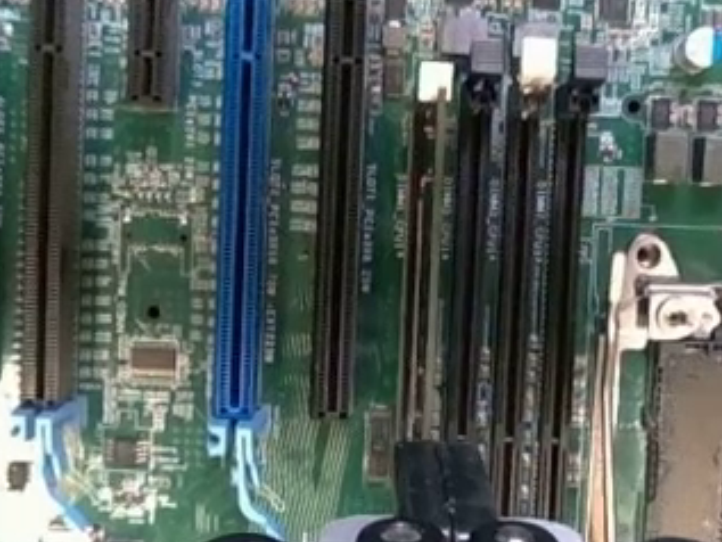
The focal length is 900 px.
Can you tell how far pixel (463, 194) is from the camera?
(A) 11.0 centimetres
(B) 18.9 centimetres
B
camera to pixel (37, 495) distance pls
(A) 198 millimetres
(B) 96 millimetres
A
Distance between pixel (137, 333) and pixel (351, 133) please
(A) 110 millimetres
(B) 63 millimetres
B
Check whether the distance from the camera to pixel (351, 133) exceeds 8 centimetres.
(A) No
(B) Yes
B
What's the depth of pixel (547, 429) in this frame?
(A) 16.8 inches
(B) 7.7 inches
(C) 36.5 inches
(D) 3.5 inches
B
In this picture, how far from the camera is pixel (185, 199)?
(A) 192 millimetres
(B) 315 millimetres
A
